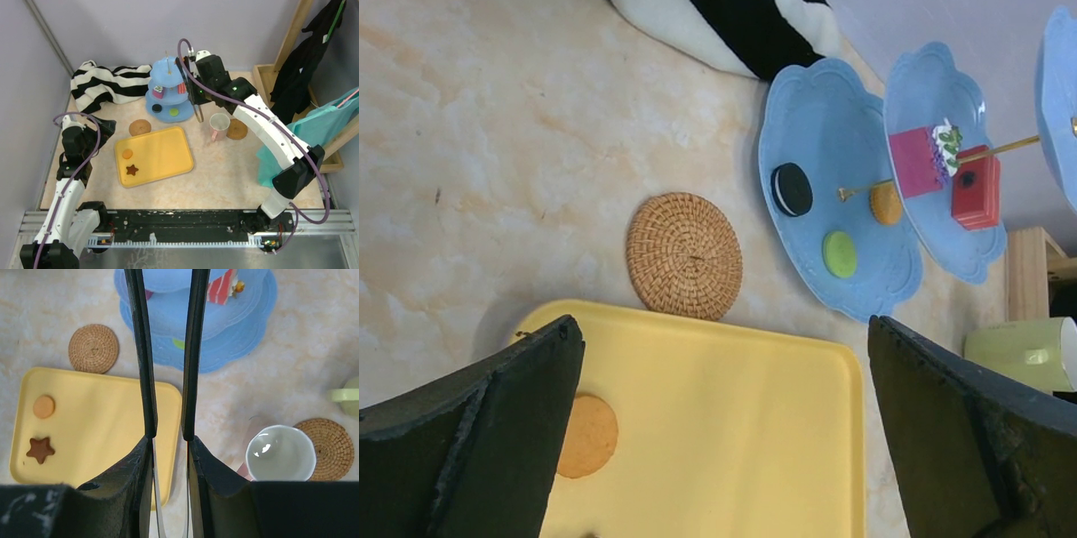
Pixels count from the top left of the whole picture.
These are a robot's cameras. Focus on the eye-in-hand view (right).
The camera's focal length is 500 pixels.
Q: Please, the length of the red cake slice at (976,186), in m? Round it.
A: I'd say 0.06m.
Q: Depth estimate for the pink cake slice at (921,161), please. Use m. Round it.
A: The depth is 0.34m.
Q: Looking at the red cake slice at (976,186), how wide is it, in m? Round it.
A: roughly 0.04m
